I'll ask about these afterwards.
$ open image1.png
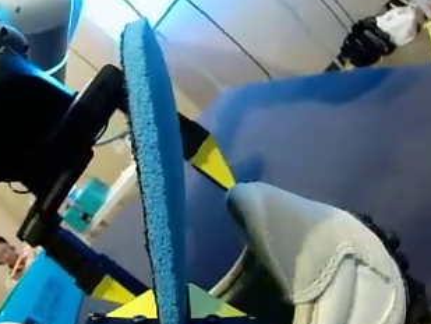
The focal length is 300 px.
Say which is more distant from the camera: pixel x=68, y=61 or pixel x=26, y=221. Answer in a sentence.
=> Pixel x=68, y=61 sits farther back.
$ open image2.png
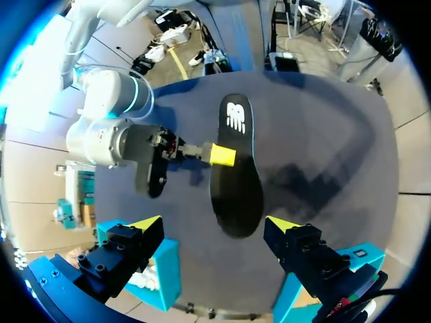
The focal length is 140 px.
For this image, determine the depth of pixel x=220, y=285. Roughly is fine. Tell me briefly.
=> Around 39 cm.
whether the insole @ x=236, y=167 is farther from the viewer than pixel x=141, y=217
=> No.
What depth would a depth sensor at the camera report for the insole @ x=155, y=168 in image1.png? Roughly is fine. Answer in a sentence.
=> The insole @ x=155, y=168 in image1.png sits about 7 cm away.
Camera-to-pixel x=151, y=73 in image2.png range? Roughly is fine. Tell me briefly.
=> Maybe 170 cm.
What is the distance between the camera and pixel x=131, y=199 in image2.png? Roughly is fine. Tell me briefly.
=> 54 cm.
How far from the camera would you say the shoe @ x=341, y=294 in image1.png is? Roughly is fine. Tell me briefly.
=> Depth: 7 cm.
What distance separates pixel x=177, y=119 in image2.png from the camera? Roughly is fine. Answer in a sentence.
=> I'd say 51 cm.
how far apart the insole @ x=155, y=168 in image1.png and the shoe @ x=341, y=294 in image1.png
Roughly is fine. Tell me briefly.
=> Looks like 6 cm.
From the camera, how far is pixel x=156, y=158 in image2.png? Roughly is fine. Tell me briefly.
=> Depth: 20 cm.
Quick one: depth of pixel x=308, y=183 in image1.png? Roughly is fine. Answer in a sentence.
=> Pixel x=308, y=183 in image1.png sits about 28 cm away.
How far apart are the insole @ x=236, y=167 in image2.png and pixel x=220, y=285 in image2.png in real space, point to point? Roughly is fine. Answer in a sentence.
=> It's about 48 cm.
